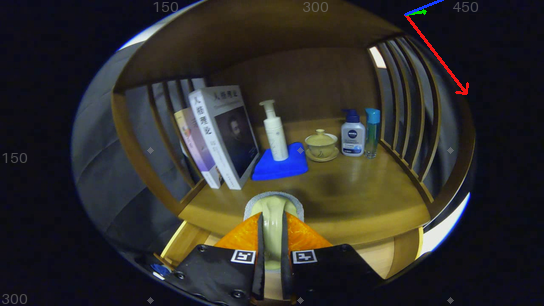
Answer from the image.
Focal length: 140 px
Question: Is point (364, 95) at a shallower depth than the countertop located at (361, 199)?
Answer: No

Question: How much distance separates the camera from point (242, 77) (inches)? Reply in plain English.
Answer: Maybe 14.3 in.

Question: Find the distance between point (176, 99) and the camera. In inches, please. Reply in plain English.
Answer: Roughly 10.5 in from the viewpoint.

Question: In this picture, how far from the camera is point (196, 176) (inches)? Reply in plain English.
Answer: Looks like 13.9 in.

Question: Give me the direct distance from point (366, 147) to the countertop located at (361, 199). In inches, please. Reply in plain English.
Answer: Estimated: 6.9 in.

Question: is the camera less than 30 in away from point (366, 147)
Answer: Yes

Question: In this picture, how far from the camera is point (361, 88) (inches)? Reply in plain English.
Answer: 11.8 in.

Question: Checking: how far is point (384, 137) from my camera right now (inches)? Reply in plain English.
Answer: Roughly 12.5 in.

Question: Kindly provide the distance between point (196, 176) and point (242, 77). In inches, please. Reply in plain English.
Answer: Straight line: 14.6 in.

